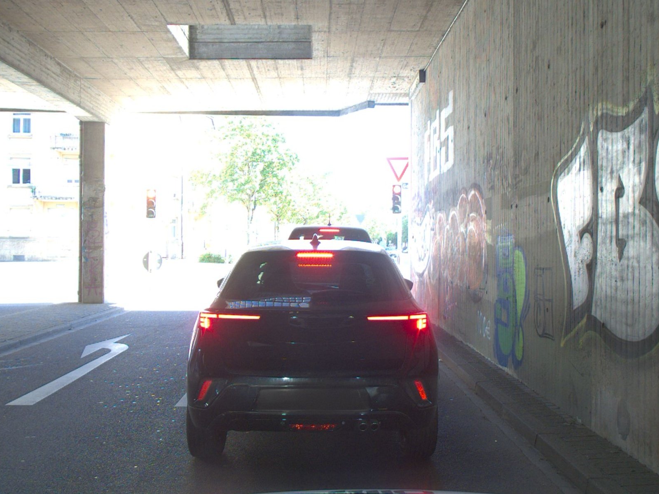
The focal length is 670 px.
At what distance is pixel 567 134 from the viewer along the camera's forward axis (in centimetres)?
594

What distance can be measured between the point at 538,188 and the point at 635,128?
2057 millimetres

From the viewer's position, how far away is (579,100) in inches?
221

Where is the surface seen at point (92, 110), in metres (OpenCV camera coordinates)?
(-5.12, -2.81, 14.48)

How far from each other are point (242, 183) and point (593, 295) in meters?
50.2

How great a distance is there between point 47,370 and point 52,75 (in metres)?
6.40

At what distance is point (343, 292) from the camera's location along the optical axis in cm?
438

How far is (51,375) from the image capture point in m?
7.78

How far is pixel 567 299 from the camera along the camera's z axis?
592cm

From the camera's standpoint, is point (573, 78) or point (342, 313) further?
point (573, 78)

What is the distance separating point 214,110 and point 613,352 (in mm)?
13943

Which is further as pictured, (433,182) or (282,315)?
(433,182)

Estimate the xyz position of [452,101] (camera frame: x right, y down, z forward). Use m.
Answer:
(2.02, -2.30, 10.90)

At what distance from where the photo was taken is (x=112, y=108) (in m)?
15.9

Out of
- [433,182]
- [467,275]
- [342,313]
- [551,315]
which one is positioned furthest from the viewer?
[433,182]

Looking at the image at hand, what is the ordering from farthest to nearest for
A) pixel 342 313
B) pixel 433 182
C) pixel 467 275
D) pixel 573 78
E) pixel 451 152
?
1. pixel 433 182
2. pixel 451 152
3. pixel 467 275
4. pixel 573 78
5. pixel 342 313

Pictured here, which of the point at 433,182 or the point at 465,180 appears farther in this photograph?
the point at 433,182

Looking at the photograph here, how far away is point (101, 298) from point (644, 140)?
43.7 feet

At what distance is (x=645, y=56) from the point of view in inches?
177

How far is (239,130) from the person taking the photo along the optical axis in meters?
54.3

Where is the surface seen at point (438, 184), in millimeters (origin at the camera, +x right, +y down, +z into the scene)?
(2004, -1096, 12210)

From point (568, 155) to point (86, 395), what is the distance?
515 centimetres

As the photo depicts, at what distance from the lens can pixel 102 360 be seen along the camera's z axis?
8611mm
